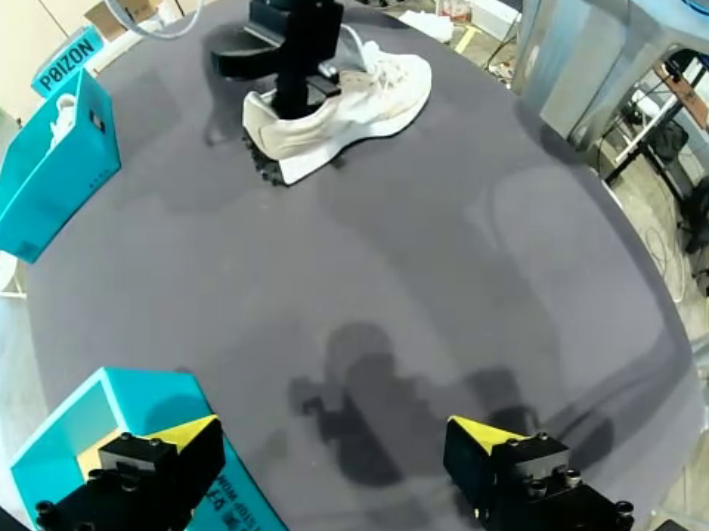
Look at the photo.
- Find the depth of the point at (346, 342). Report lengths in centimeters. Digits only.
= 31.6
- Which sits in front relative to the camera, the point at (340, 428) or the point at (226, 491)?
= point at (226, 491)
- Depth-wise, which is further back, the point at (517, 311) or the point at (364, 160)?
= point at (364, 160)
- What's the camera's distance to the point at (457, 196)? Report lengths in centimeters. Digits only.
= 36.8
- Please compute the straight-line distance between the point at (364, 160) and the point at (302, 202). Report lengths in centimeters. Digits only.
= 9.9
